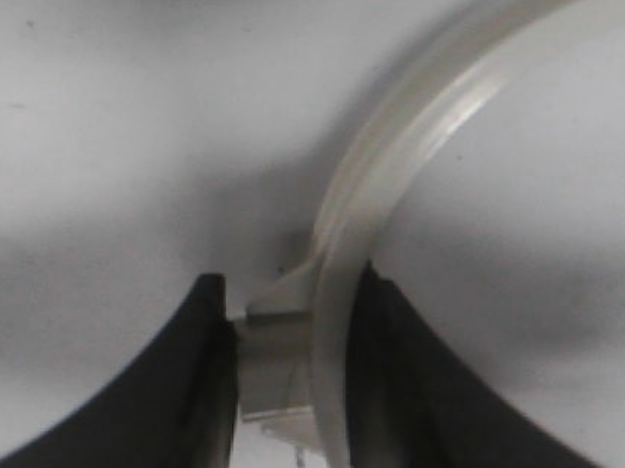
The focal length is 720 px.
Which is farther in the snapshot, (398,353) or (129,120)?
(129,120)

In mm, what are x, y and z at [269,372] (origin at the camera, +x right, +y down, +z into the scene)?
(-7, 24, 128)

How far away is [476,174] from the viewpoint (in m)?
0.13

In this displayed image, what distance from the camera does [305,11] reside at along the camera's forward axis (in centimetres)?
11.9

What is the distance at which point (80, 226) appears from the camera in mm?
126

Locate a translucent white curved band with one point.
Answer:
[417, 146]

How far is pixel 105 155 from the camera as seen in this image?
123 millimetres

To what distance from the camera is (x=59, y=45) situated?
11.5cm

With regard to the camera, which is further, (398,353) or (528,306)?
(528,306)

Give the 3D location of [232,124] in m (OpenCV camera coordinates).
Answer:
(-0.014, -0.019, 0.124)

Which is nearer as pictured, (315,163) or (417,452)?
(417,452)

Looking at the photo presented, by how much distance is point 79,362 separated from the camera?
13.6cm

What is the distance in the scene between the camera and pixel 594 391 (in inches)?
6.12

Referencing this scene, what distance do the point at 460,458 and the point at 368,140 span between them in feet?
0.20

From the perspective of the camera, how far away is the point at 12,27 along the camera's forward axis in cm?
11.3

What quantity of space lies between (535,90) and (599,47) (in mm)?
13

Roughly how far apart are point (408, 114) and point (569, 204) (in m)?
0.04
